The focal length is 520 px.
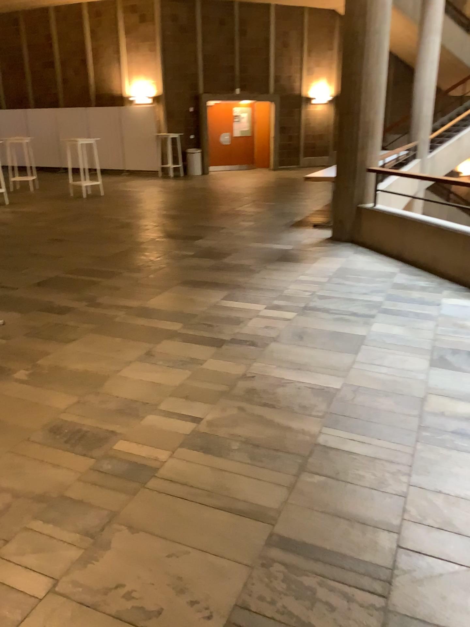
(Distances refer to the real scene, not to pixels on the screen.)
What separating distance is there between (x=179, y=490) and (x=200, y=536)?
0.96 ft

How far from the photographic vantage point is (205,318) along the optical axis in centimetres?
413

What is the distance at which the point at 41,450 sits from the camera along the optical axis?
8.21 feet

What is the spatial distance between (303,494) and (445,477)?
652 millimetres

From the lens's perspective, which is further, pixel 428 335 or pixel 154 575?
pixel 428 335

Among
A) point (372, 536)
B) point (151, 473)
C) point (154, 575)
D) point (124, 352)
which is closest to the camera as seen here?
point (154, 575)

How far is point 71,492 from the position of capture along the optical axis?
2.22 m

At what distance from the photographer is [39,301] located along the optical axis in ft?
15.3

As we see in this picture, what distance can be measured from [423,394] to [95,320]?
2.53m

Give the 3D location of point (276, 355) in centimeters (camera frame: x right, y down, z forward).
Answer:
(27, 29, 347)

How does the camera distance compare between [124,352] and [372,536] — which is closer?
[372,536]

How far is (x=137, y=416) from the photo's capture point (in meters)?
2.79

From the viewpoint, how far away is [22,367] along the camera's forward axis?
3.39 m

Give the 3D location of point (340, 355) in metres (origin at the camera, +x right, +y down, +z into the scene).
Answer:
(0.69, 0.29, 3.45)

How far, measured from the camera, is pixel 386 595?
67.6 inches

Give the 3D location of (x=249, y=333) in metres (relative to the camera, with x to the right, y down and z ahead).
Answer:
(0.10, 0.16, 3.83)

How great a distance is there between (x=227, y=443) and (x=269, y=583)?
84 centimetres

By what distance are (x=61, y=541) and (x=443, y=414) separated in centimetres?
198

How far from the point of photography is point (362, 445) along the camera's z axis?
2.50 metres

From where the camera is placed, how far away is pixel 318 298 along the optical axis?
4527 mm

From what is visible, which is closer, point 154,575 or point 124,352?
point 154,575

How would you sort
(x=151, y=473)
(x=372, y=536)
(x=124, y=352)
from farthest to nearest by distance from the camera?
(x=124, y=352), (x=151, y=473), (x=372, y=536)

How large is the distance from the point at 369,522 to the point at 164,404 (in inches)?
51.4
